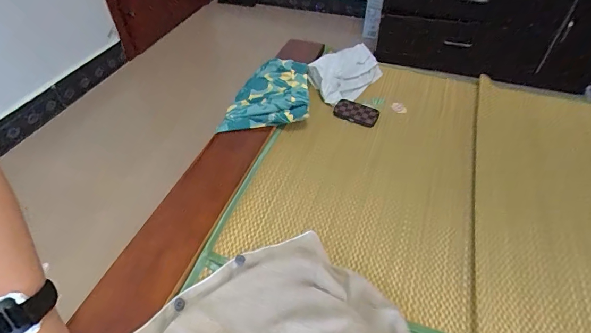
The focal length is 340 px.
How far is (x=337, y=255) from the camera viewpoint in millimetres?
586

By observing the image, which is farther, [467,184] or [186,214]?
[467,184]

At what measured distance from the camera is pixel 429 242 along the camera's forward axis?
0.605 metres

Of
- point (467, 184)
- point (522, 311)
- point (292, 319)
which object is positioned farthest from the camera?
point (467, 184)

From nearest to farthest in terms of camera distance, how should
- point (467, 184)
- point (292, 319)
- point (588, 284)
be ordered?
point (292, 319), point (588, 284), point (467, 184)

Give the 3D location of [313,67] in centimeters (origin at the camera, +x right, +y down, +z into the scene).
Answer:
(4.6, -24.7, 85.7)

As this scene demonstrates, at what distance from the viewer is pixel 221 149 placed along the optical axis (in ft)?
2.342

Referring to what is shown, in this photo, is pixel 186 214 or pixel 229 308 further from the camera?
pixel 186 214

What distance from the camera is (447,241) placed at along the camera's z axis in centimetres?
60.5

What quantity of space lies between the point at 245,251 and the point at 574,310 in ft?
1.715

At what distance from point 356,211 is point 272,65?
425 millimetres

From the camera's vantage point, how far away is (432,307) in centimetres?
52.8

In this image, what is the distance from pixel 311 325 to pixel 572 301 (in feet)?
1.385

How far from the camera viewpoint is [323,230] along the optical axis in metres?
0.621

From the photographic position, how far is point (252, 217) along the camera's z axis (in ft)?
2.064

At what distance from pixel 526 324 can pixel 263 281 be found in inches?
15.58

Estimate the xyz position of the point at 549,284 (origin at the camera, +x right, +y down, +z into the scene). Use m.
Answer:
(0.414, 0.192, 0.560)

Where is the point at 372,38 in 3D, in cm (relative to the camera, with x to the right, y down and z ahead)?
(44.9, -74.1, 199.2)

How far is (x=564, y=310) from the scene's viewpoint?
526mm

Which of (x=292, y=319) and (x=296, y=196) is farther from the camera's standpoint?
(x=296, y=196)

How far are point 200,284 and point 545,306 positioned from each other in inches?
20.89

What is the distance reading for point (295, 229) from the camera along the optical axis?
2.040ft

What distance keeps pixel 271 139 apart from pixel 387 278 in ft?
1.177
